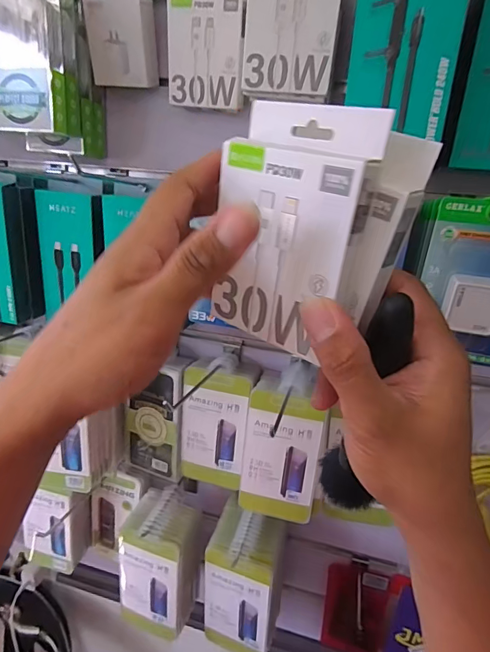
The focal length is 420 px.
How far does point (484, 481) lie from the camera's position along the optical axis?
501 mm

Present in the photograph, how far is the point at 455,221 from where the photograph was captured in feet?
1.146

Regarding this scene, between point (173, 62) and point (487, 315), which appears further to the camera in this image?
point (173, 62)

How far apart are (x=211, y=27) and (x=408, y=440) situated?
0.432 m

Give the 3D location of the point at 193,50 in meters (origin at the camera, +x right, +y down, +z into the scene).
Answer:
(-0.053, -0.285, 0.433)

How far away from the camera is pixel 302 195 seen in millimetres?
198

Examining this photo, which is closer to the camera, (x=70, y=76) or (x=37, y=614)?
(x=70, y=76)

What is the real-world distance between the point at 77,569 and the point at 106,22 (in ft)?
2.505

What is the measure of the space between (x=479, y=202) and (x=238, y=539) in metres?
0.459

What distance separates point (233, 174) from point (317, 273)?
0.229 feet

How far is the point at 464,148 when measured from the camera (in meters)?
0.363

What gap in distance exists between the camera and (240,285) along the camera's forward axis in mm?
239

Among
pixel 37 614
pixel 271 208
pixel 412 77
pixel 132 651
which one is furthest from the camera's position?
pixel 132 651

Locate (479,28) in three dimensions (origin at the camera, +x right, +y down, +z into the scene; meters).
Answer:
(0.186, -0.235, 0.331)

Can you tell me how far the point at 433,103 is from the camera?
0.329 m

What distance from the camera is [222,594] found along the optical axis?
1.769ft

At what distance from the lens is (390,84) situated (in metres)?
0.333

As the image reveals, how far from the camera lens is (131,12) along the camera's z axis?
427 mm

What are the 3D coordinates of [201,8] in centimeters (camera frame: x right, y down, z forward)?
(-4.3, -31.5, 41.3)

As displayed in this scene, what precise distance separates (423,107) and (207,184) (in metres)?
0.216

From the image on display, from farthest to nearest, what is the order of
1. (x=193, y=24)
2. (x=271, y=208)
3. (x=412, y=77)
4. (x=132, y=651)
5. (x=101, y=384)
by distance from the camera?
(x=132, y=651) > (x=193, y=24) > (x=412, y=77) > (x=271, y=208) > (x=101, y=384)

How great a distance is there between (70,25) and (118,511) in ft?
2.097

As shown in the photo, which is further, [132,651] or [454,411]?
[132,651]
